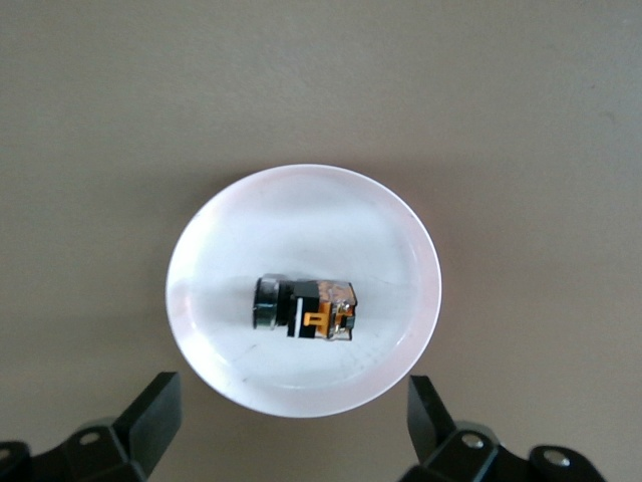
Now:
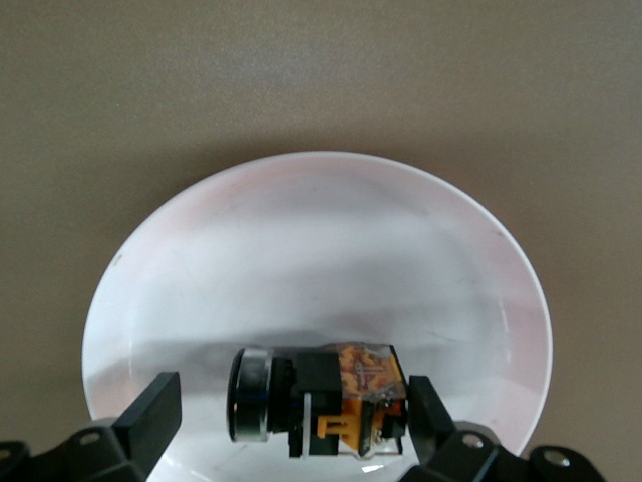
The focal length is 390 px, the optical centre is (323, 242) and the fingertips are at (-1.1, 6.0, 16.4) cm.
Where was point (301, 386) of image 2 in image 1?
[296, 294]
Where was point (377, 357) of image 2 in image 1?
[341, 287]
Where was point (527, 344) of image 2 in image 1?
[429, 284]
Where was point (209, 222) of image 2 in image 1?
[246, 201]
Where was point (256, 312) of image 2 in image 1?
[269, 257]
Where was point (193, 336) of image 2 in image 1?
[230, 270]
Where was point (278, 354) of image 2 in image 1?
[282, 282]
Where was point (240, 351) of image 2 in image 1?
[259, 278]
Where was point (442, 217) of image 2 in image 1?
[383, 207]
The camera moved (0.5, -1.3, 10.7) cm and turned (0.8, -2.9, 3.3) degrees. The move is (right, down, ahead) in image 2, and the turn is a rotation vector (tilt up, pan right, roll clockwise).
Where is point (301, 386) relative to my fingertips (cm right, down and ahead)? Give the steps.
In image 1: (296, 294)
Lens distortion: small
Corrected for the turn = (296, 294) rotated by (-0.8, 2.9, -3.3) degrees = (319, 300)
Shift in y = 300 - 386 = -86 px
Pixels from centre = 300 - 242 = 58 px
Depth = (focal length × move down - pixels from centre × move ahead) / shift = (390 × (-1.3) - 58 × 10.7) / (-86) = (-507 - 620.6) / (-86) = -1127.6 / (-86) = 13.1 cm
Right of the camera = (x - centre x) × depth / focal length = (301 - 323) × 13.1 / 390 = -0.7 cm
Down from the camera = (y - centre y) × depth / focal length = (386 - 242) × 13.1 / 390 = 4.8 cm
Offset = (right, down, depth) - fingertips = (-0.7, 4.8, 13.1) - (-1.1, 6.0, 16.4) = (0.4, -1.2, -3.3) cm
Between the fingers? maybe
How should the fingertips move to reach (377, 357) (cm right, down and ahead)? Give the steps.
In image 1: (341, 287)
Lens distortion: small
Corrected for the turn = (341, 287) rotated by (-0.8, 2.9, -3.3) degrees = (364, 291)
Shift in y = 291 - 357 = -66 px
Pixels from centre = 291 - 242 = 49 px
Depth = (focal length × move down - pixels from centre × move ahead) / shift = (390 × (-1.3) - 49 × 10.7) / (-66) = (-507 - 524.3) / (-66) = -1031.3 / (-66) = 15.6 cm
Right of the camera = (x - centre x) × depth / focal length = (377 - 323) × 15.6 / 390 = 2.2 cm
Down from the camera = (y - centre y) × depth / focal length = (357 - 242) × 15.6 / 390 = 4.6 cm
Offset = (right, down, depth) - fingertips = (2.2, 4.6, 15.6) - (-1.1, 6.0, 16.4) = (3.3, -1.4, -0.8) cm
Between the fingers? maybe
